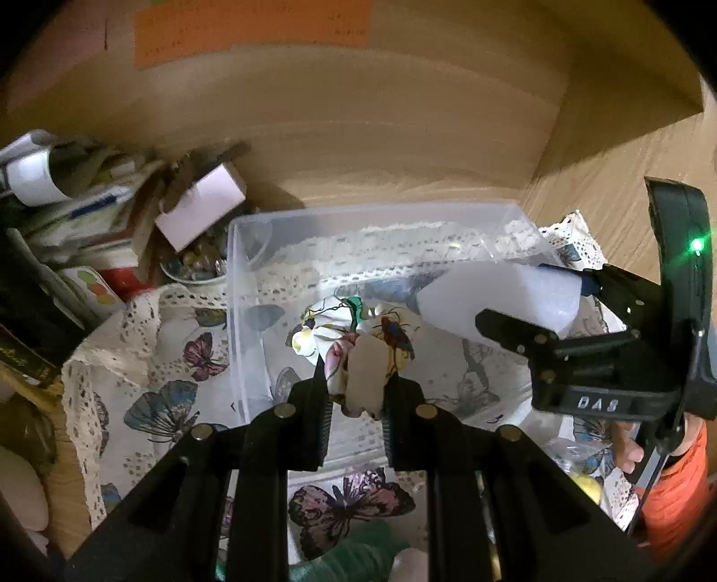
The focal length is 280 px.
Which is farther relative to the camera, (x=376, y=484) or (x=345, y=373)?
(x=376, y=484)

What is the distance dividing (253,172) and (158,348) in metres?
0.185

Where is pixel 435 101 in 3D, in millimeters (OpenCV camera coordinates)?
(84, -201, 233)

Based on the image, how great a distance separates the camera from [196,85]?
15.1 cm

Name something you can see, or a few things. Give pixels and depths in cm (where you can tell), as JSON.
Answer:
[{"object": "clear plastic bin", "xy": [237, 314]}, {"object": "small pink box", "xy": [201, 205], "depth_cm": 17.2}, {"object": "floral fabric scrunchie", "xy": [350, 329], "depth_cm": 11.9}, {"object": "yellow ball", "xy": [584, 485]}, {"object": "foam block", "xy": [506, 295], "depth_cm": 16.9}, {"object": "butterfly-print lace cloth", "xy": [148, 404]}]

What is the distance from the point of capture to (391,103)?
0.742 ft

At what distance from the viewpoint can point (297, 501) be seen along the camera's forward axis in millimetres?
131

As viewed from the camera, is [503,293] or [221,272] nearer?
[503,293]

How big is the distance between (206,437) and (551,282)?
21.9 centimetres

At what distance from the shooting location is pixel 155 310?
0.156 meters

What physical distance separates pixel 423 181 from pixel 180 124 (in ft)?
0.925

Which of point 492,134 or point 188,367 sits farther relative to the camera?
point 492,134

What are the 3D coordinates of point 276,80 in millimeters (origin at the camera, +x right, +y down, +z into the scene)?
(-68, -179, 177)

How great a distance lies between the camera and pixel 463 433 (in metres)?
0.066

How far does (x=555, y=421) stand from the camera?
181mm

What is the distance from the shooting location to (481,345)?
0.221 m

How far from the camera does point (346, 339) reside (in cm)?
11.3

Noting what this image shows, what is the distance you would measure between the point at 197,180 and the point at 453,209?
0.662ft
